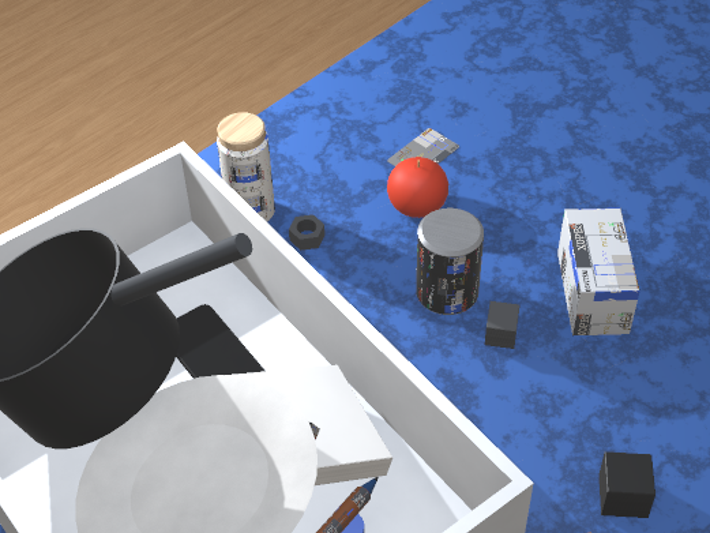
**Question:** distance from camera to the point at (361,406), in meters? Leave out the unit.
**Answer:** 1.27

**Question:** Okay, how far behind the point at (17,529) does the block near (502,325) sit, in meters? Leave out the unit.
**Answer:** 0.26

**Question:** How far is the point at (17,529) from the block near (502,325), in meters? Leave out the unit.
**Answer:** 0.57

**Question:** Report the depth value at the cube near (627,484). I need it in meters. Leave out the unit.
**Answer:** 1.21

